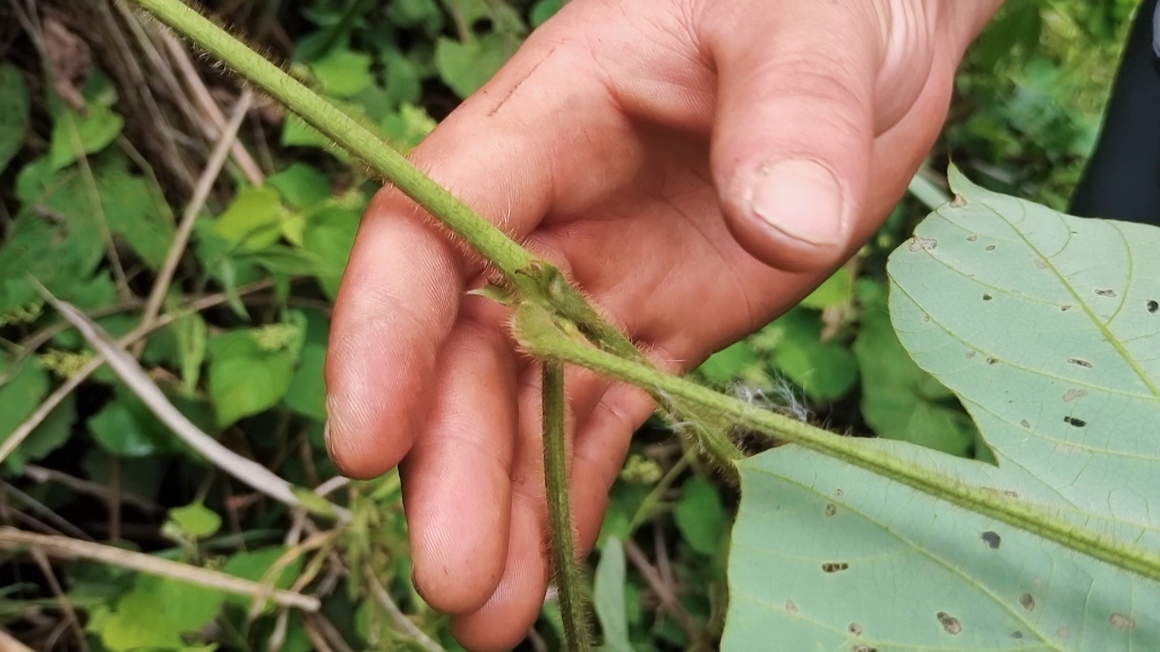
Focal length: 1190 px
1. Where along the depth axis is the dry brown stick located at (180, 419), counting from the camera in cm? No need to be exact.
47
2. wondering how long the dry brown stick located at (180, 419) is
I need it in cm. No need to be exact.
15
